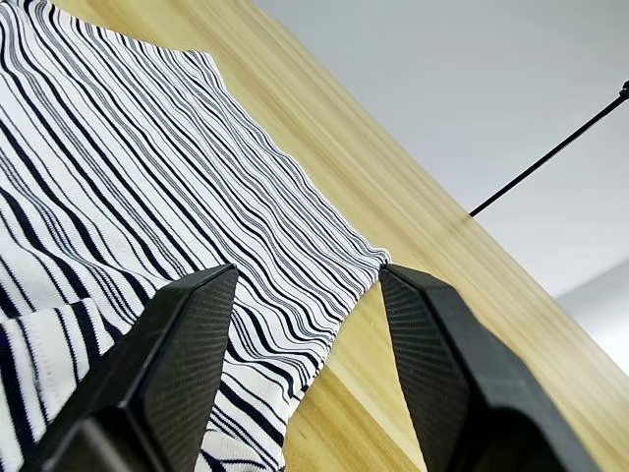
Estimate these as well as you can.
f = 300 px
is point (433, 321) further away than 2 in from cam yes
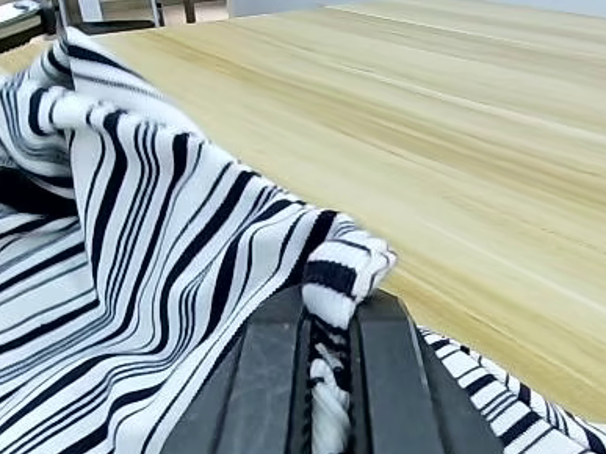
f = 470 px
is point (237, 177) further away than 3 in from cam yes
